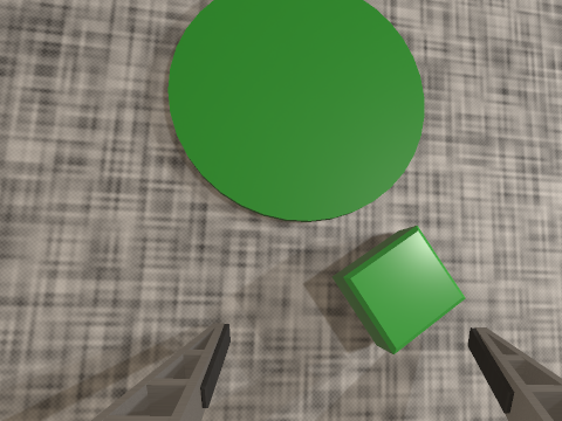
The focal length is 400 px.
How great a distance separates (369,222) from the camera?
0.146 metres

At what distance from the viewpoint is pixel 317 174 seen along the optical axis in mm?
143

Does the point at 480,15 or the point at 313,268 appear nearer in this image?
the point at 313,268

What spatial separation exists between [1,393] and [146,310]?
47mm

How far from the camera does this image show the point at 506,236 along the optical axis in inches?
5.90

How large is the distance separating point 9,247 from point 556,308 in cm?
19.6

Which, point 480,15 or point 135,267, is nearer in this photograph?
point 135,267

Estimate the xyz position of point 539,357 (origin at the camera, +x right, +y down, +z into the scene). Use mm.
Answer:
(98, 56, 143)

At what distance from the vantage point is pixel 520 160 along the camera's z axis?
0.155 m

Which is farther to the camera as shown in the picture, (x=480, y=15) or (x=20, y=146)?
(x=480, y=15)

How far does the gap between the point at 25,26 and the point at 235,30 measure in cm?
7.2

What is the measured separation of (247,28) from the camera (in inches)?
5.90

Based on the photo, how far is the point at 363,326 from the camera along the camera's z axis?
5.51 inches

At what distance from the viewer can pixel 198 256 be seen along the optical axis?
0.139 m

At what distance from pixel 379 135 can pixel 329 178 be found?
2.6 centimetres

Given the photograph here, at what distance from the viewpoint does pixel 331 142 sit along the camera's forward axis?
0.478ft

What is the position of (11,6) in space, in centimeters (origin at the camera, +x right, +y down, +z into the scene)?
(-9.3, -7.1, 14.8)
